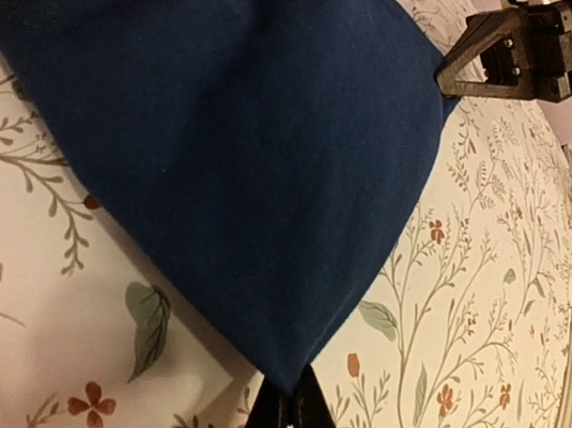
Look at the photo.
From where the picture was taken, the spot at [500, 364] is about 7 inches away.
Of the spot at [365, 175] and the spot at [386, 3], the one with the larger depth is the spot at [386, 3].
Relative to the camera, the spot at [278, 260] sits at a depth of 4 inches.
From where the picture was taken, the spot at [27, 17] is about 3 inches away.
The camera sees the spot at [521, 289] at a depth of 9 inches.
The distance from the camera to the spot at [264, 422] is 3 inches.
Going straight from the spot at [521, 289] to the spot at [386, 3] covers 9 inches.
